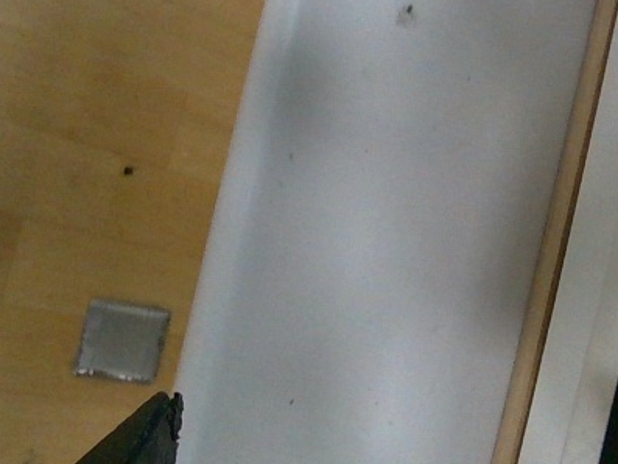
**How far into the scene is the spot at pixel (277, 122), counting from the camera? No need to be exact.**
0.26 m

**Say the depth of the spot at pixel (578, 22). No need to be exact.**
0.31 m

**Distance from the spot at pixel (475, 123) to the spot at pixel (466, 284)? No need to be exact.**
0.08 m

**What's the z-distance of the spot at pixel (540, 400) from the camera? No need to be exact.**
0.28 m

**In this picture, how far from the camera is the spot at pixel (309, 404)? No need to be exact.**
0.26 m

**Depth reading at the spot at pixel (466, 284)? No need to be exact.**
0.29 m

